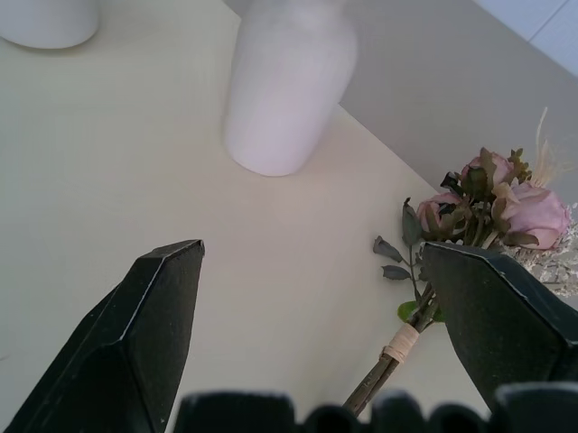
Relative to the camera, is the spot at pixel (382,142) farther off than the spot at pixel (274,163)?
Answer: yes
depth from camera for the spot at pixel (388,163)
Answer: 0.352 m
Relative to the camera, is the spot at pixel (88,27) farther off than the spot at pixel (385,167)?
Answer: no
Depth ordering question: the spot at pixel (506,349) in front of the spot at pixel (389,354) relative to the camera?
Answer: yes
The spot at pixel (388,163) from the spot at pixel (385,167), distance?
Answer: 0.008 m
